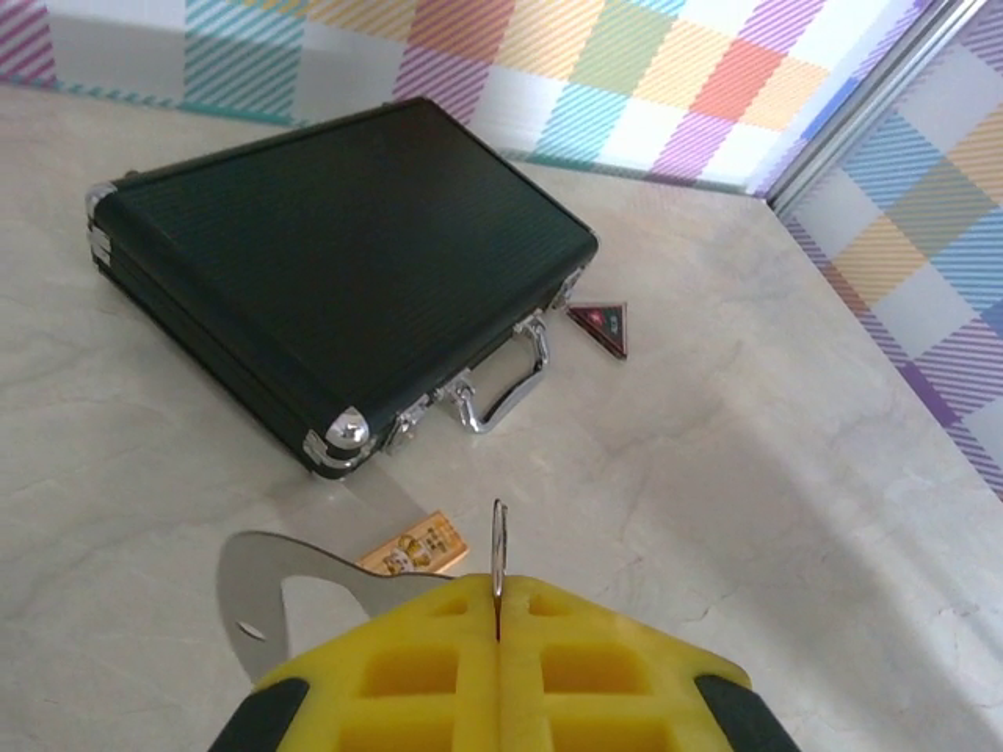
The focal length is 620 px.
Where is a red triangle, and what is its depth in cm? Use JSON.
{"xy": [604, 320], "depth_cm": 53.1}
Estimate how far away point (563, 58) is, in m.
0.604
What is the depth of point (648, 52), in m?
0.631
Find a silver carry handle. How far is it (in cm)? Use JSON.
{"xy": [530, 328], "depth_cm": 45.2}
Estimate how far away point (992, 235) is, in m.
0.693
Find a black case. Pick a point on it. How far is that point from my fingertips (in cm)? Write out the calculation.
Where the fingertips would meet: at (497, 611), depth ≈ 9.3 cm
Black case: at (339, 265), depth ≈ 36.2 cm
Ahead = object depth - fingertip depth = 36.2 - 9.3 = 26.9 cm
Right of the fingertips ≈ -9.1 cm
Down from the fingertips ≈ -10.2 cm
Total distance = √(ahead² + right² + down²) = √(26.9² + (-9.1)² + (-10.2)²) = 30.2 cm
